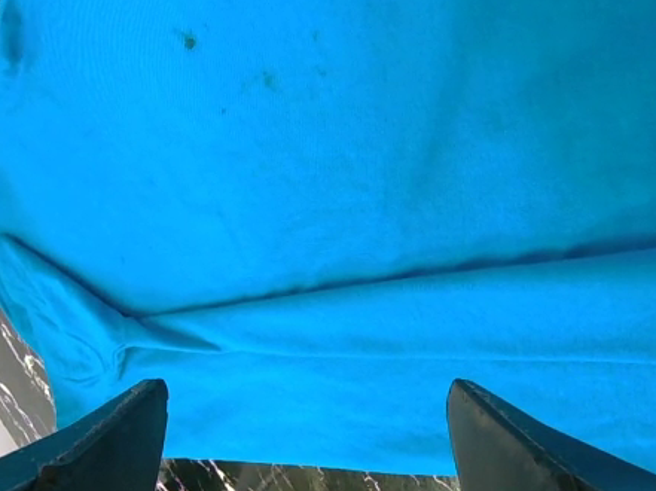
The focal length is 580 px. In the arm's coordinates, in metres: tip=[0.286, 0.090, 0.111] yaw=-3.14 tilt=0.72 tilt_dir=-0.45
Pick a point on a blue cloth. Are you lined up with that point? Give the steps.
Blue cloth: pixel (308, 189)
Going straight down, the gripper lands at: (473, 251)
Error right in the image ≈ -0.077 m
Error up in the image ≈ 0.007 m
Image right, in the arm's axes = (cos(yaw), sin(yaw)) = (cos(-3.14), sin(-3.14)) = (-1.000, -0.002)
Image up, in the arm's axes = (-sin(yaw), cos(yaw)) = (0.002, -1.000)
Move = error right * image right + error up * image up = -0.077 * (-1.000, -0.002) + 0.007 * (0.002, -1.000) = (0.077, -0.007) m
Goal = tip + move = (0.286, 0.090) + (0.077, -0.007) = (0.363, 0.083) m
Distance to move = sqrt(0.077^2 + (-0.007)^2) = 0.077 m
Lined up (within 0.02 m)? 0.077 >= 0.02, so no
